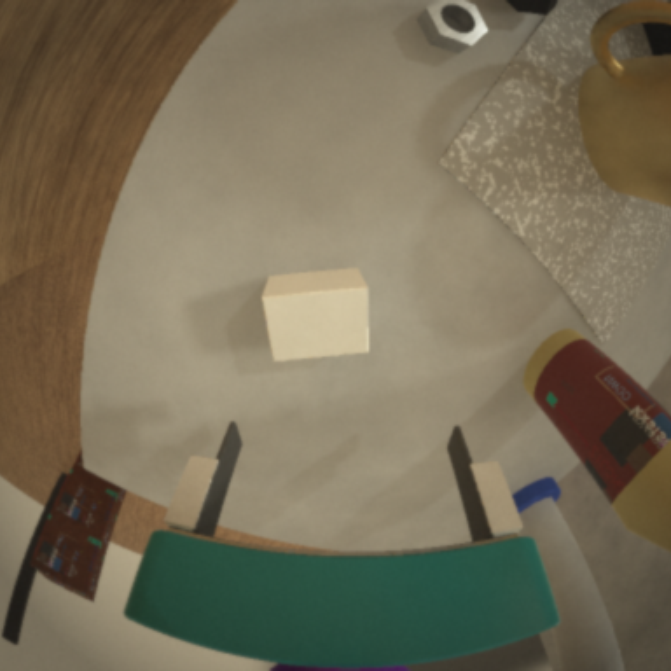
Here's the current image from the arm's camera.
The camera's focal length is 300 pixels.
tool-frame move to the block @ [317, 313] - left: 0.01 m; up: 0.06 m; forward: 0.01 m
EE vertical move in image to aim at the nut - up
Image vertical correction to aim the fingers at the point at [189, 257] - up
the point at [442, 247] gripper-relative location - right: 0.05 m; up: 0.08 m; forward: 0.04 m
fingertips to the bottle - 0.15 m
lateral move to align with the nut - right: 0.05 m
